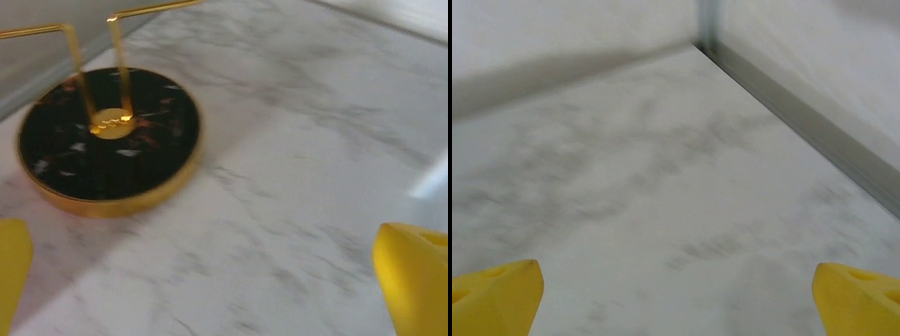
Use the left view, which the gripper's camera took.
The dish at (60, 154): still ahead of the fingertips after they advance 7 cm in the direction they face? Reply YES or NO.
YES
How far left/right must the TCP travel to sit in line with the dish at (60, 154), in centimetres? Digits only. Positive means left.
+11.1
